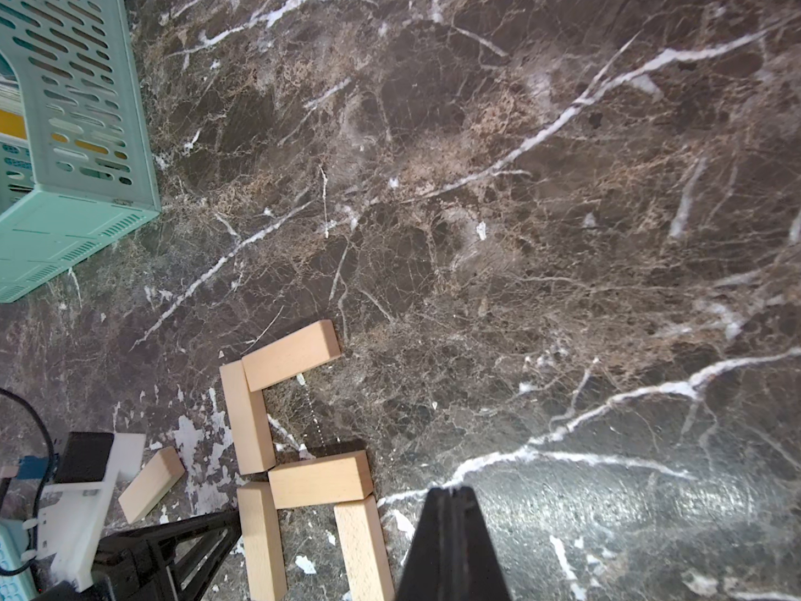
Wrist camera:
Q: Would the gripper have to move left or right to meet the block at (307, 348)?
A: left
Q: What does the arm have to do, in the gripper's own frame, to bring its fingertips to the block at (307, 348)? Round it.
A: 11 cm left; 7 cm down; 18 cm forward
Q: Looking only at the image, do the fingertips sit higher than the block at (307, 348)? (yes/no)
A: no
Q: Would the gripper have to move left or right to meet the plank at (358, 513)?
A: left
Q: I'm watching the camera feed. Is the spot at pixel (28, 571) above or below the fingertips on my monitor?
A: below
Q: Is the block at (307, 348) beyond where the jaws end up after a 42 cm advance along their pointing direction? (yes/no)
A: no
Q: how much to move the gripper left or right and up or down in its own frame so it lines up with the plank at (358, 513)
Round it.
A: 7 cm left; 17 cm down
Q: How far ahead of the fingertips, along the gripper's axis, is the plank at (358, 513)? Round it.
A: 12 cm
